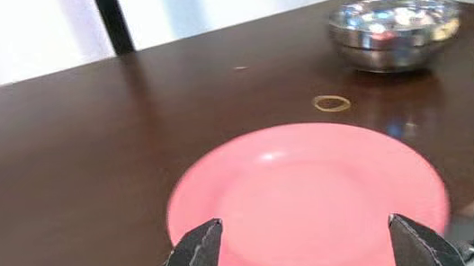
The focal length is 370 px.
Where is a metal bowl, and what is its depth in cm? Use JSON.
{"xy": [378, 43], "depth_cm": 42.2}
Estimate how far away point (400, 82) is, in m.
0.429
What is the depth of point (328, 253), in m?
0.231
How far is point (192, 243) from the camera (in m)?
0.091
